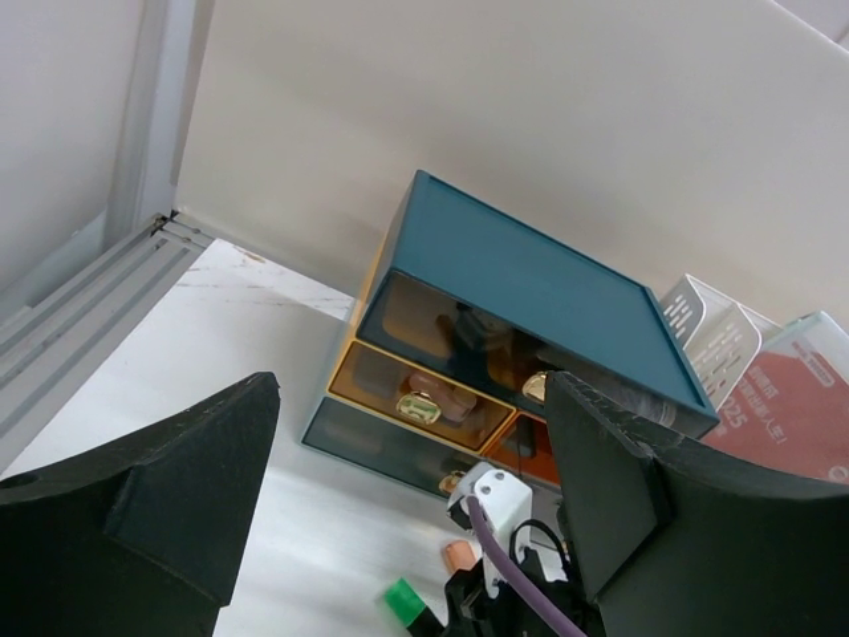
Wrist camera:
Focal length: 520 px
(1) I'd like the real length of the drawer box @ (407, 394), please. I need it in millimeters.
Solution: It measures roughly 157 millimetres.
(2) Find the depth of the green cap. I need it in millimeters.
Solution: I'd say 439 millimetres.
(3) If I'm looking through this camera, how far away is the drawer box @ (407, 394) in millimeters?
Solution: Maybe 466 millimetres.
